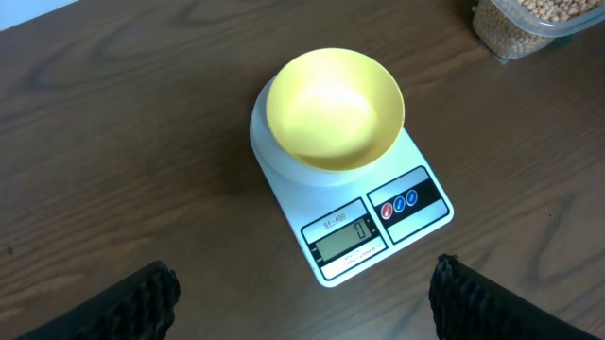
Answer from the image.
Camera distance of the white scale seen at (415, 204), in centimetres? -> Roughly 30 centimetres.
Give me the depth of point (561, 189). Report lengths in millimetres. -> Roughly 323 millimetres.
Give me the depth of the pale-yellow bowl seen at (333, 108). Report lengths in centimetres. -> Roughly 31 centimetres.
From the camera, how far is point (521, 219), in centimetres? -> Roughly 31 centimetres.
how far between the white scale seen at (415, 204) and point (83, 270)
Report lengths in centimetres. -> Roughly 33 centimetres.
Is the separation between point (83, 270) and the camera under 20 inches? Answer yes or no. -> Yes.
